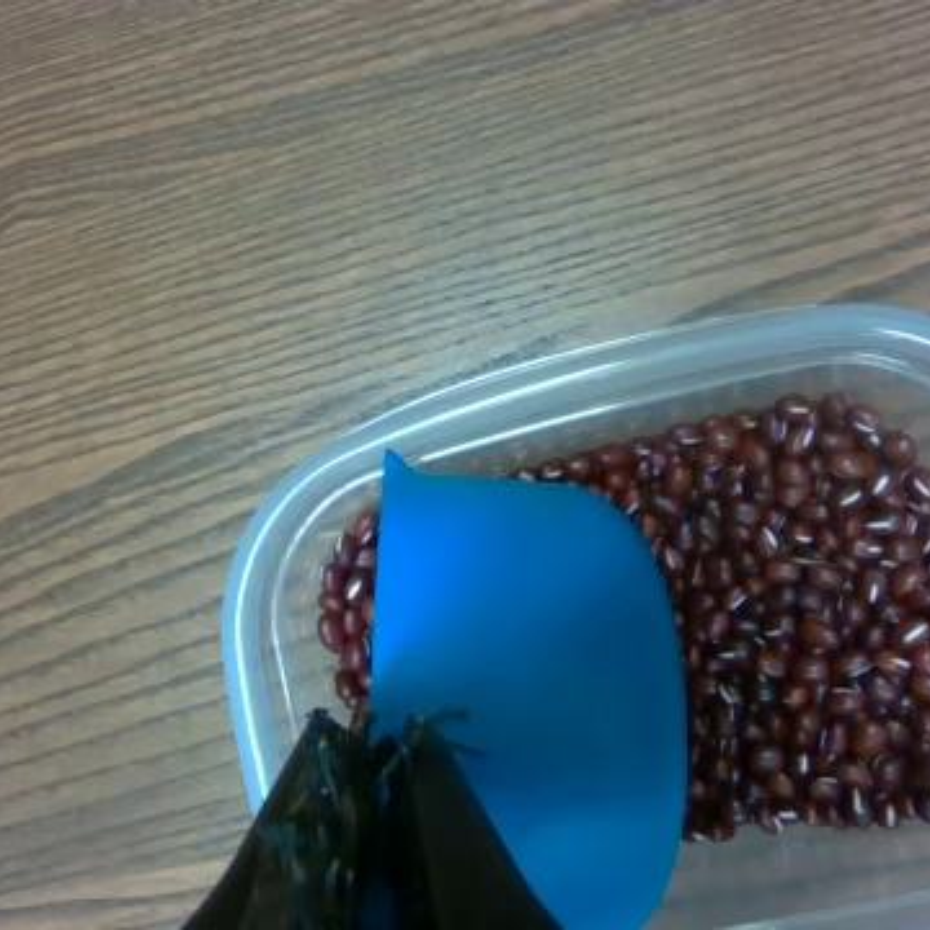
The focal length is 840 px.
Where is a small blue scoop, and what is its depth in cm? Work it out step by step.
Pixel: (525, 636)
Edges: (373, 689), (683, 689)
Size in pixels = 683 - 373 = 310 px
Actual size ≈ 4.5 cm
Distance from the camera = focal length * actual size / size in pixels = 840 * 4.5 / 310 = 12.2 cm
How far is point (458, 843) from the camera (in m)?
0.065
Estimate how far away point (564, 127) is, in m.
0.238
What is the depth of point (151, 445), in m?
0.250
